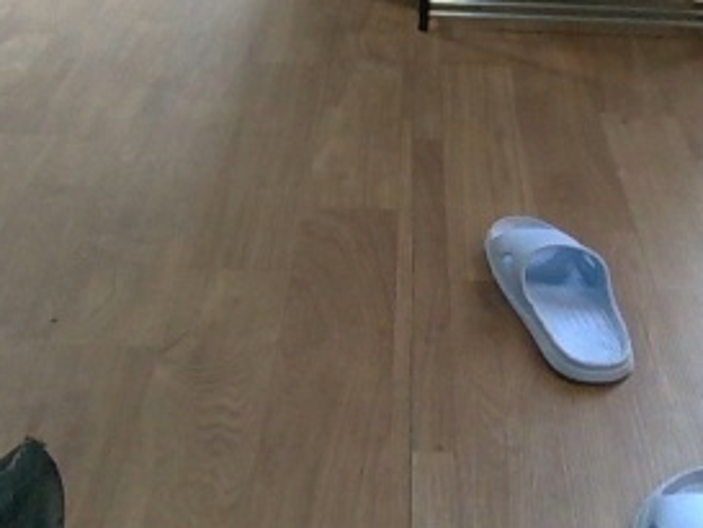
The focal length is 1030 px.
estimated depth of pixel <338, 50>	1.5 m.
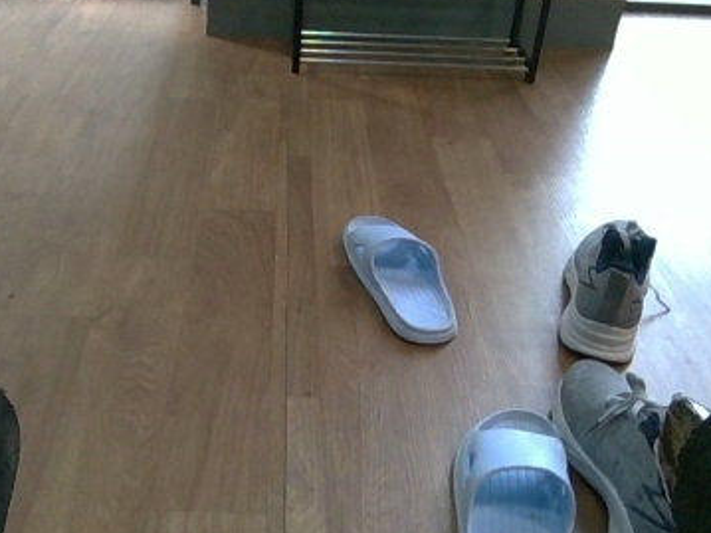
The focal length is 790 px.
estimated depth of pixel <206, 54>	1.7 m.
